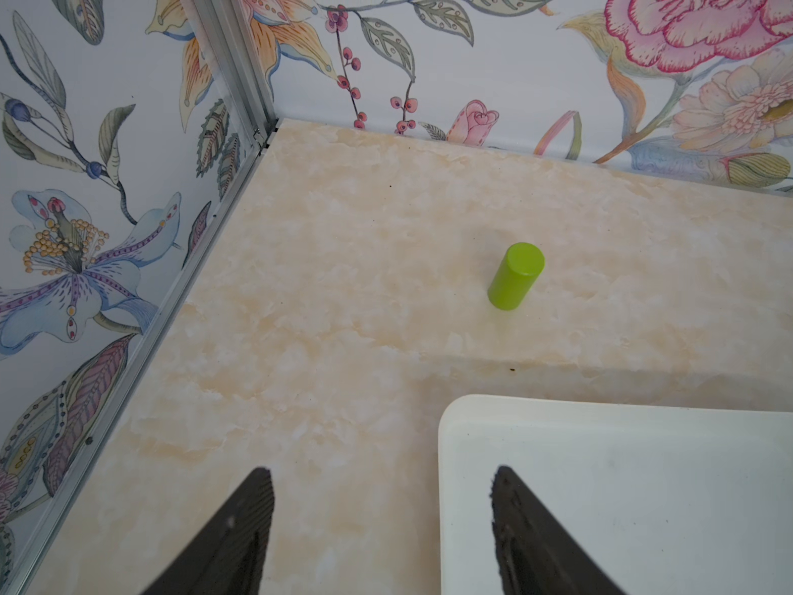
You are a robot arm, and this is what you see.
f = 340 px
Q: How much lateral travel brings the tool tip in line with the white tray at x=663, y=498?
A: Right by 19.5 cm.
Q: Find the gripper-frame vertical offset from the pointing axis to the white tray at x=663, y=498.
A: Down by 13.7 cm.
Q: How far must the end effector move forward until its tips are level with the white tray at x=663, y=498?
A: 8.8 cm.
